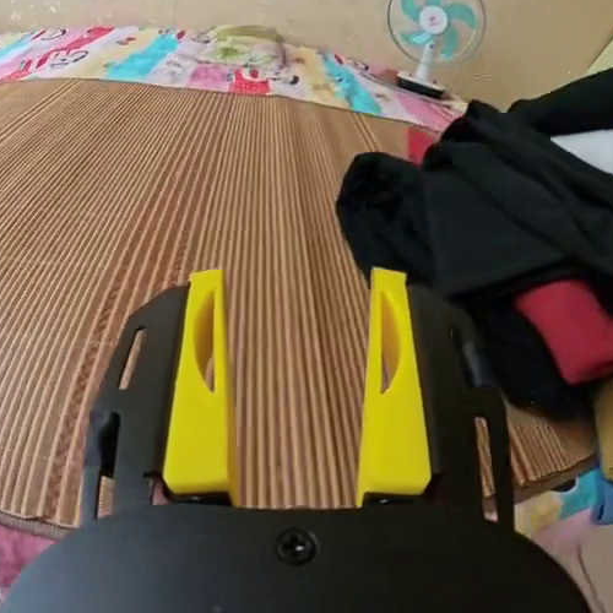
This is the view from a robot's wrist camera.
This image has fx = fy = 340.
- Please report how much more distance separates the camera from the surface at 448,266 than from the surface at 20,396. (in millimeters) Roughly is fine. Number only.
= 102
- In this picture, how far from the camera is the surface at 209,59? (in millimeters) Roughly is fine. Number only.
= 952
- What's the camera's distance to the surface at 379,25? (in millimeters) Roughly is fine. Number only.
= 1252
